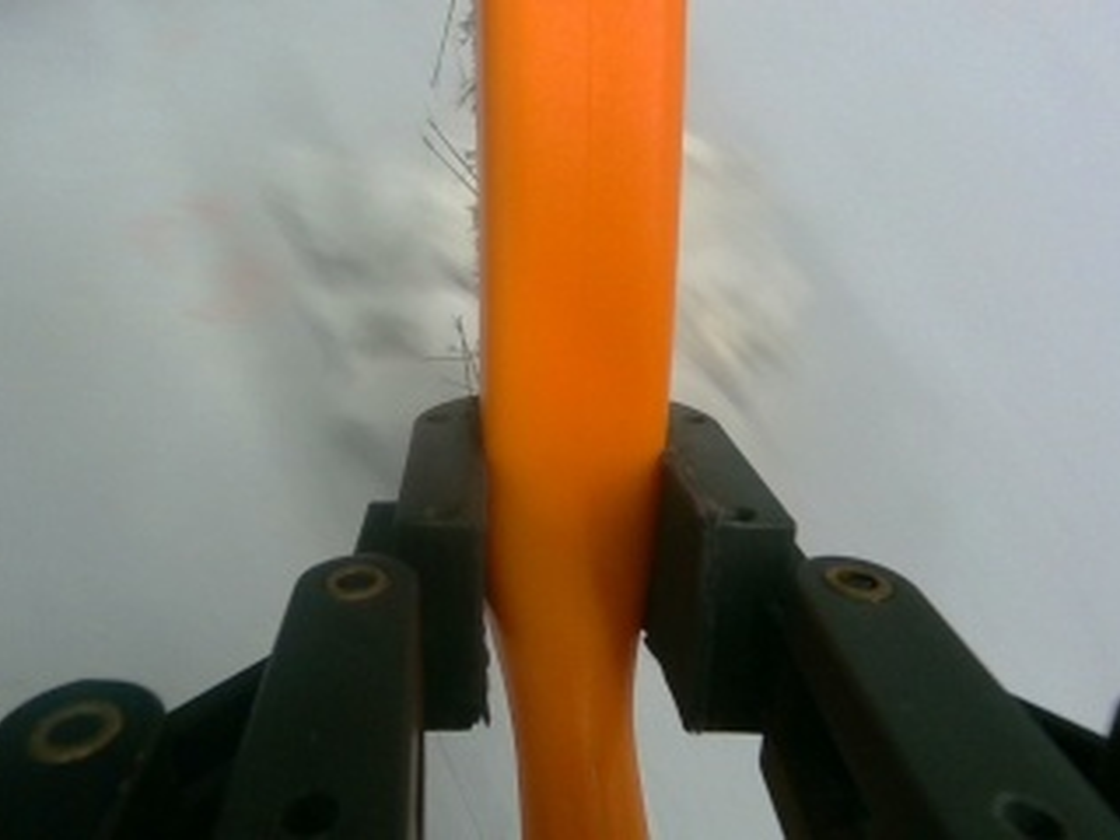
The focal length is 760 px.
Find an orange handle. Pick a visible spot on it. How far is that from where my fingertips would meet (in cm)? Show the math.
Where the fingertips would meet: pixel (552, 463), depth ≈ 11.2 cm
Orange handle: pixel (582, 57), depth ≈ 7.9 cm
Ahead = object depth - fingertip depth = 7.9 - 11.2 = -3.3 cm
Right of the fingertips ≈ 0.1 cm
Down from the fingertips ≈ -4.4 cm
Total distance = sqrt(ahead^2 + right^2 + down^2) = sqrt((-3.3)^2 + 0.1^2 + (-4.4)^2) = 5.5 cm
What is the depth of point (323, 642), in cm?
6.3
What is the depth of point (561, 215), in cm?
8.2
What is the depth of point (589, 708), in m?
0.093
